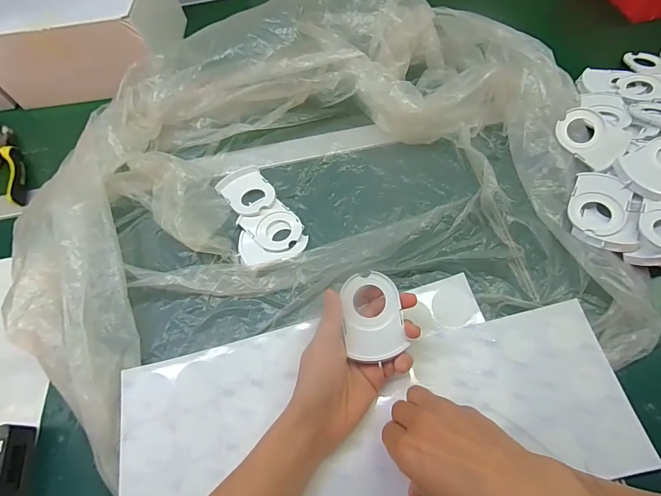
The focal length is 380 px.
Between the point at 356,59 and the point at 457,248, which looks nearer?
the point at 457,248

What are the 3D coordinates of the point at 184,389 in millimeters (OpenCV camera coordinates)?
(-135, 131, 366)

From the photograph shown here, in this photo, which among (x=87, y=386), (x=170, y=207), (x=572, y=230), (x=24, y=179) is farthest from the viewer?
(x=24, y=179)

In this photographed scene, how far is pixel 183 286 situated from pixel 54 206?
16.4cm

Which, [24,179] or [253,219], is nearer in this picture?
[253,219]

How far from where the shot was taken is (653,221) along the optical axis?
359 mm

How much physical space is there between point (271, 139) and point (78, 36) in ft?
1.16

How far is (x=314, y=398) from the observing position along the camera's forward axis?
0.995 feet

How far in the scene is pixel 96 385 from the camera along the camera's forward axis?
35.3 cm

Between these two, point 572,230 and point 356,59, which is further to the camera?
point 356,59

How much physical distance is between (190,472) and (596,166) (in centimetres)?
50.4

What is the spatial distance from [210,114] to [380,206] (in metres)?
0.26

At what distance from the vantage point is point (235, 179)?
1.583 feet

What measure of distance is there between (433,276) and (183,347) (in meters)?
0.27

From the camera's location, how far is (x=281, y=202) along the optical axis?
461 mm

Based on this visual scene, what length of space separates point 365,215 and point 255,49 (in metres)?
0.24

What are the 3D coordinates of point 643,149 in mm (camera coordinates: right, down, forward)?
(338, -107, 386)

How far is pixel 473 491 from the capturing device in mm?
226

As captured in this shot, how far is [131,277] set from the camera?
42.5 centimetres

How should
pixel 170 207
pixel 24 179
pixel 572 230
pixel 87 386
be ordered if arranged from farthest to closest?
pixel 24 179, pixel 170 207, pixel 572 230, pixel 87 386

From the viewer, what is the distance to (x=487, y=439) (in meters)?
0.24

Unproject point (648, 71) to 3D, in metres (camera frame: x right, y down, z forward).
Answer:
(0.415, -0.230, 0.462)

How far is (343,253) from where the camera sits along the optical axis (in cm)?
41.7
